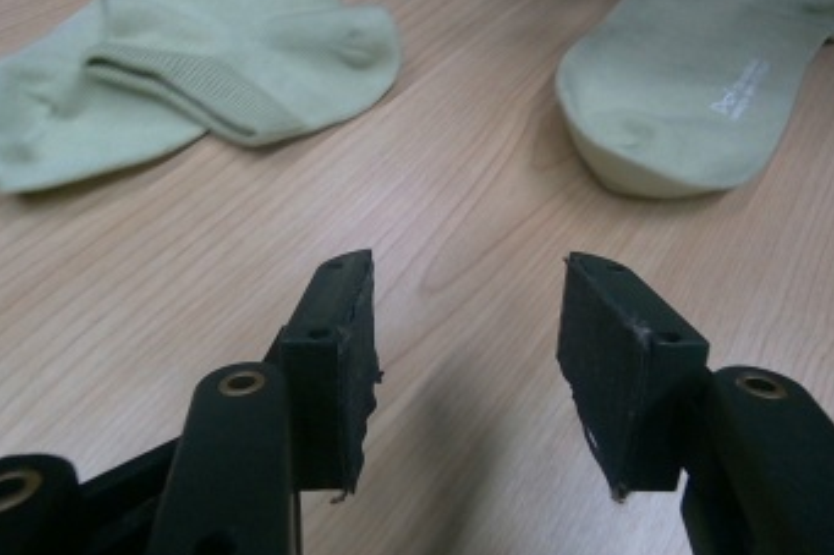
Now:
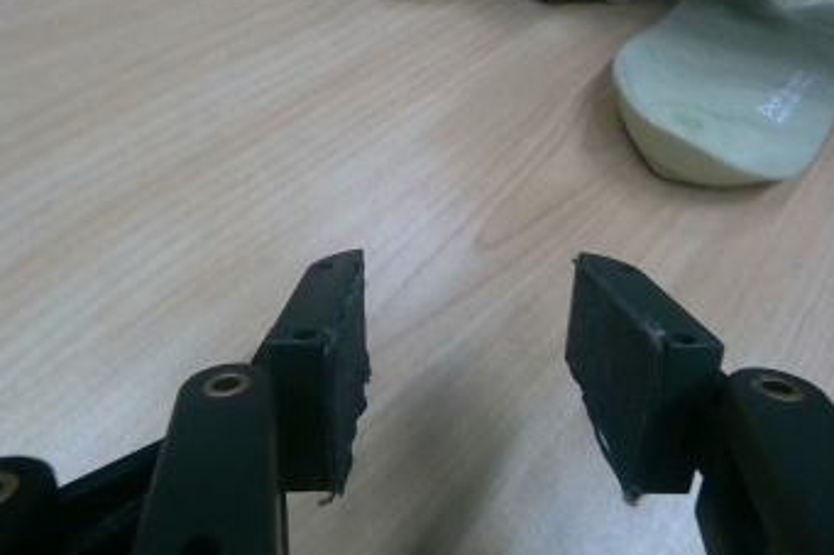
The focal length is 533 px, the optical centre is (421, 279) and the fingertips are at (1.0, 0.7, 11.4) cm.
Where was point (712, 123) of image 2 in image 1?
[664, 129]
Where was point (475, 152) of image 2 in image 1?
[417, 185]
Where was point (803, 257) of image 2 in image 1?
[764, 267]
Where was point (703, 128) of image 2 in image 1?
[653, 135]
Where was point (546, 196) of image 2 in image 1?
[494, 226]
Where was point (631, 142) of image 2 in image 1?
[580, 157]
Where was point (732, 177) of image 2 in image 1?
[686, 188]
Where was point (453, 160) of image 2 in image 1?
[394, 196]
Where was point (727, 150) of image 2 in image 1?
[680, 158]
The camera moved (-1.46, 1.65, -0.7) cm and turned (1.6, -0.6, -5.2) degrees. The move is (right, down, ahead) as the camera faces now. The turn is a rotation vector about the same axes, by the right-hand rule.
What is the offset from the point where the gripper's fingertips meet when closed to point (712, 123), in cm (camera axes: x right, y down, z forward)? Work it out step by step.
In image 1: (664, 129)
Lens distortion: small
Without the rotation = (664, 129) rotated by (-1.6, 0.6, 5.2) degrees = (681, 167)
Shift in y = 167 − 123 = 44 px
Pixels from centre = 167 − 279 = -112 px
Depth = (focal length × move down − pixels from centre × move ahead) ÷ shift = (533 × 1.65 − (-112) × (-0.7)) ÷ 44 = (879.45 − 78.4) ÷ 44 = 801.05 ÷ 44 = 18.2 cm
Right of the camera ≈ 10.1 cm
Down from the camera ≈ -5.4 cm
From the fingertips = (right, down, depth) − fingertips = (10.1, -5.4, 18.2) − (1.0, 0.7, 11.4) = (9.1, -6.1, 6.8) cm
Is that point where the fingertips would close? no
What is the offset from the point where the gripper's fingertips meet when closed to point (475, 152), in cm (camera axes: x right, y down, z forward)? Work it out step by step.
In image 1: (417, 185)
Lens distortion: small
Without the rotation = (417, 185) rotated by (-1.6, 0.6, 5.2) degrees = (430, 201)
Shift in y = 201 − 152 = 49 px
Pixels from centre = 201 − 279 = -78 px
Depth = (focal length × move down − pixels from centre × move ahead) ÷ shift = (533 × 1.65 − (-78) × (-0.7)) ÷ 49 = (879.45 − 54.6) ÷ 49 = 824.85 ÷ 49 = 16.8 cm
Right of the camera = (x − centre x) × depth ÷ focal length = (475 − 421) × 16.8 ÷ 533 = 1.7 cm
Down from the camera = (y − centre y) × depth ÷ focal length = (152 − 279) × 16.8 ÷ 533 = -4.0 cm
From the fingertips = (right, down, depth) − fingertips = (1.7, -4.0, 16.8) − (1.0, 0.7, 11.4) = (0.7, -4.7, 5.4) cm
Is that point where the fingertips would close? no
